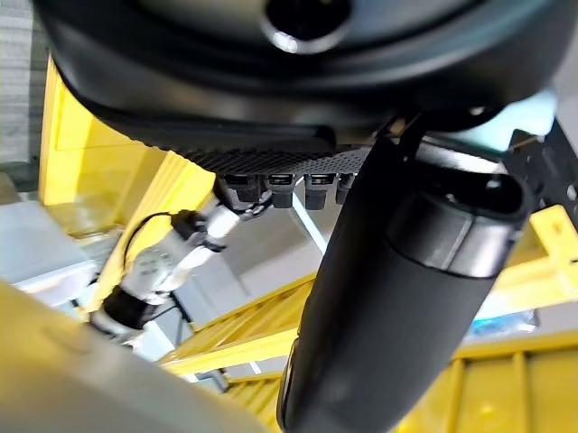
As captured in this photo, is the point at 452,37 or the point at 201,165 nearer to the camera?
the point at 452,37

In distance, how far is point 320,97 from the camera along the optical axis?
1.87 inches

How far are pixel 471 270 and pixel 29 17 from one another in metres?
1.10

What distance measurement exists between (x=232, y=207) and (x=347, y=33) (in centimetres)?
32.9

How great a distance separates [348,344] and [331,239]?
1.00 inches

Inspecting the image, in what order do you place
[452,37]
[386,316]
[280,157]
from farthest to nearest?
1. [280,157]
2. [386,316]
3. [452,37]

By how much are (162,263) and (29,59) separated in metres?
0.86

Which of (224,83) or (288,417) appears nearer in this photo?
(224,83)

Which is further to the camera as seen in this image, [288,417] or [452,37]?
[288,417]

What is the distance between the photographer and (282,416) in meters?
0.10

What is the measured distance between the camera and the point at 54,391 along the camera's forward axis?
139 mm

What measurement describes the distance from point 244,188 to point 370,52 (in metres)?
0.09

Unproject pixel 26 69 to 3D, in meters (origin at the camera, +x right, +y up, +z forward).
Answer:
(-0.791, 0.456, 0.768)

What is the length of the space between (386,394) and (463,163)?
0.06m

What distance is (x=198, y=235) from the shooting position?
371mm

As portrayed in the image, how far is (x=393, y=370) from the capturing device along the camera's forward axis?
0.213 feet

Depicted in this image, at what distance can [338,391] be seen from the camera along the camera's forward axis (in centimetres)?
7.4

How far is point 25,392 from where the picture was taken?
131mm

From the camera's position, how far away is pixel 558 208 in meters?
0.27

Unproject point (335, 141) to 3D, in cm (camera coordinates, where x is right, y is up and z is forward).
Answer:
(0.7, 1.9, 6.1)

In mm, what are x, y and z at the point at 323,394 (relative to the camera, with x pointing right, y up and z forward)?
(6, -46, 77)

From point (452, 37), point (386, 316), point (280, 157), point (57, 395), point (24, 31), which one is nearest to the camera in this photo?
point (452, 37)

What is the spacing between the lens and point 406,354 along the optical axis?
0.06 m
